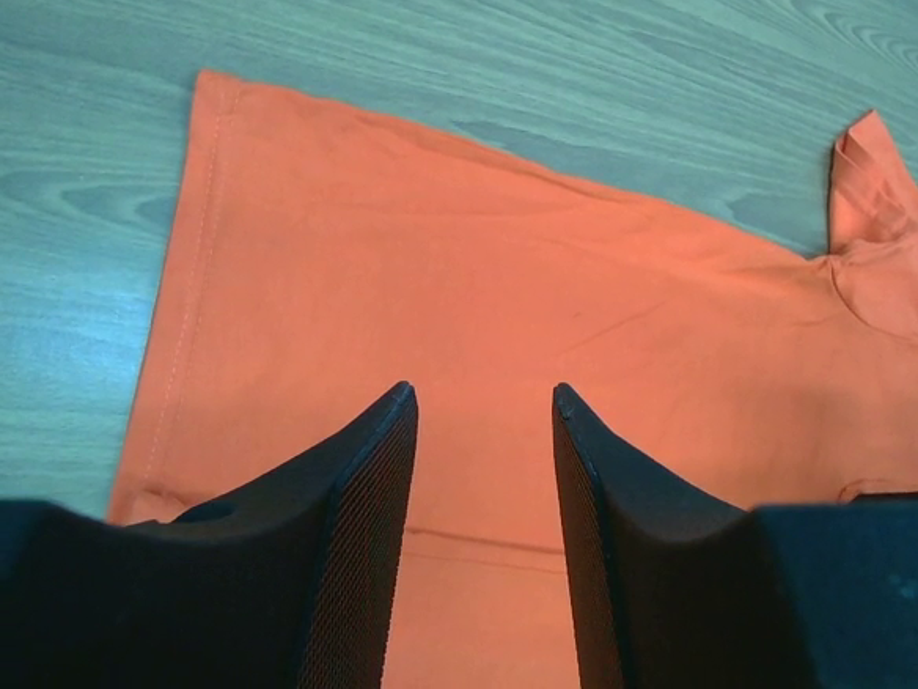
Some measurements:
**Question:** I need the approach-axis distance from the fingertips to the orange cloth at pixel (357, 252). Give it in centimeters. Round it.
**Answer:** 14 cm.

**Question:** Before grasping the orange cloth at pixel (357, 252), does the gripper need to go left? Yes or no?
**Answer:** Yes.

